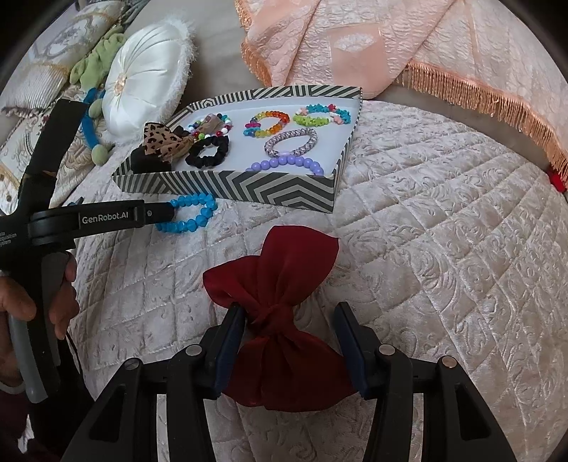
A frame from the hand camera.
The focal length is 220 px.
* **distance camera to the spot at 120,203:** 108 mm.
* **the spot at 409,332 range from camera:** 107 mm.
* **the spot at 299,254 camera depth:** 125 mm.
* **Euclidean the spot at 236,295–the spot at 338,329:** 57 mm.
